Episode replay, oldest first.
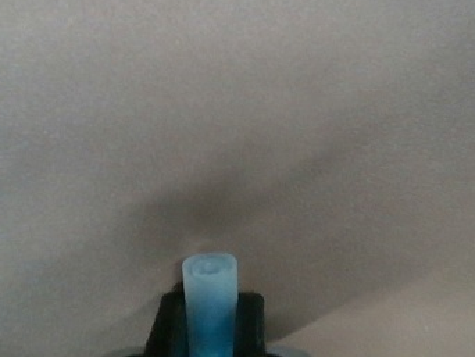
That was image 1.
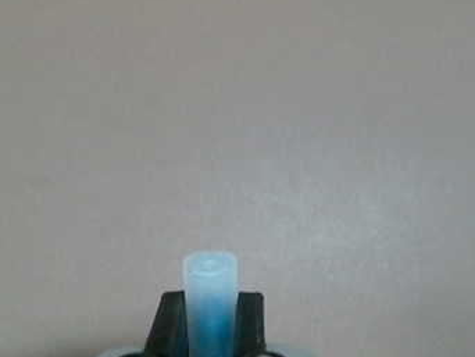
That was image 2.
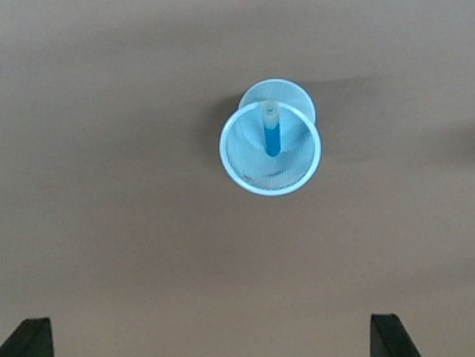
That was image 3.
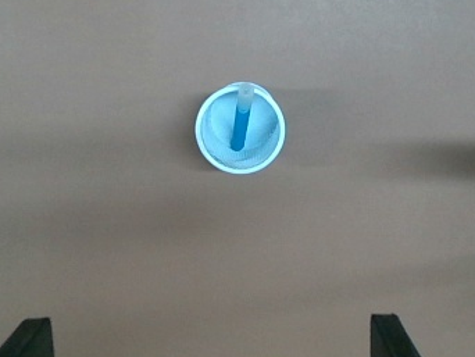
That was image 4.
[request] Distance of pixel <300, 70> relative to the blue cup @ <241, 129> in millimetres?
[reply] Around 99 mm
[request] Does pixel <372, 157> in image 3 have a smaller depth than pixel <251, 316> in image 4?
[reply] Yes
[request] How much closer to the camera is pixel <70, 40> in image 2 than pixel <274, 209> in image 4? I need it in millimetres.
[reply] 315 mm
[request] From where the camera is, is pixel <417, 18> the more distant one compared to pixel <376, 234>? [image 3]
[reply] No
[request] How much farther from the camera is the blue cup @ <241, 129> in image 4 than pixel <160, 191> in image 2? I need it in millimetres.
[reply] 283 mm
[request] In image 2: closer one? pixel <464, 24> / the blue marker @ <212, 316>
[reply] The blue marker @ <212, 316>
